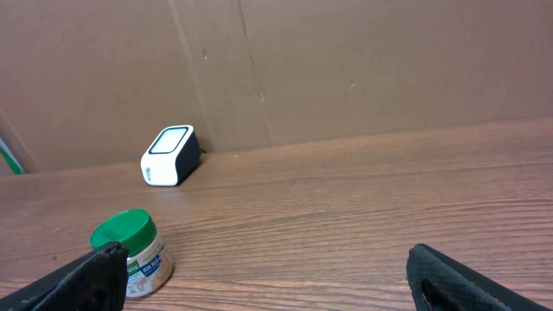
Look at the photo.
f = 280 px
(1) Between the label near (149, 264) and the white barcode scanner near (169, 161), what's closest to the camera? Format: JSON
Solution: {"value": "label"}
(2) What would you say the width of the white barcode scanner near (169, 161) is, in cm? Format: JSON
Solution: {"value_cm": 14.1}
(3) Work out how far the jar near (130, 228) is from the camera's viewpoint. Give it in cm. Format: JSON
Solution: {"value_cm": 31.3}
